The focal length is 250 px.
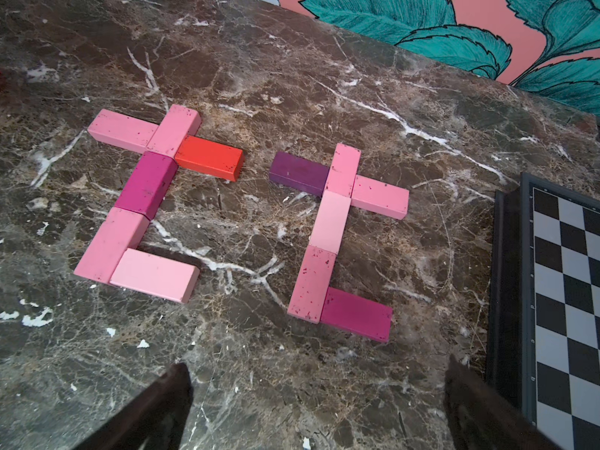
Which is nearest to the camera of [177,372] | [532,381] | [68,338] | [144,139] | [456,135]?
[177,372]

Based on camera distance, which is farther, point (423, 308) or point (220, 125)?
point (220, 125)

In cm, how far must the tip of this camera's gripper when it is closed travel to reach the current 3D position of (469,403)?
5.0

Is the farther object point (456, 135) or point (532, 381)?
point (456, 135)

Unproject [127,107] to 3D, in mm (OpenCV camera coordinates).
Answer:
(-191, -122, 298)

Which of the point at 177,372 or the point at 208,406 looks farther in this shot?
the point at 208,406

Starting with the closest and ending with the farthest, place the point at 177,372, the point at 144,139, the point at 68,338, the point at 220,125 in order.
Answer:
the point at 177,372
the point at 68,338
the point at 144,139
the point at 220,125

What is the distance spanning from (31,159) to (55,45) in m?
0.152

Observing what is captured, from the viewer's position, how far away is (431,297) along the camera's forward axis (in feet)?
0.789

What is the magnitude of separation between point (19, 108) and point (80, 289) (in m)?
0.205

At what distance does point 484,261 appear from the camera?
25.9 centimetres

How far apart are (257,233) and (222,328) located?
8.6cm

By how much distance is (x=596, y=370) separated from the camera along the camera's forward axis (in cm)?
18.9

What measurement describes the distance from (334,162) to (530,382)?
0.804ft

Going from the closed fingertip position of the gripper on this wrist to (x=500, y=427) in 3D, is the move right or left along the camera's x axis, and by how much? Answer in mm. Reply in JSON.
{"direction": "right", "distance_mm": 46}

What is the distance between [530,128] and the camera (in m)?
0.338

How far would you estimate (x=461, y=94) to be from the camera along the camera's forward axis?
35.3cm

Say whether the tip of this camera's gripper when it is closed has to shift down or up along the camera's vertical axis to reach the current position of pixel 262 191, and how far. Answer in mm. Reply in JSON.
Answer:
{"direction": "up", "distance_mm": 85}

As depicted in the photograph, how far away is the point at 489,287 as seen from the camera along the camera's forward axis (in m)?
0.249

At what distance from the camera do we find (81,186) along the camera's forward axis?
25.9cm

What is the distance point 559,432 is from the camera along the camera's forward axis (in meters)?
0.171

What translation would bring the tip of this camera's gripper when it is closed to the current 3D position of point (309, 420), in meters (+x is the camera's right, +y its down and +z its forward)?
(0.001, 0.093, 0.103)

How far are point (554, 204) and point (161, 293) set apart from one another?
0.388 m

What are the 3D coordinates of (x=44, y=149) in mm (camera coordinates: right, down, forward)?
(-253, -70, 271)

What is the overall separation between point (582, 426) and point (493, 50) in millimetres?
447

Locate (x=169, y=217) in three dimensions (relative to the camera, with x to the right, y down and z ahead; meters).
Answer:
(-0.124, -0.006, 0.252)

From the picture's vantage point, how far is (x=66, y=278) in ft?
0.742
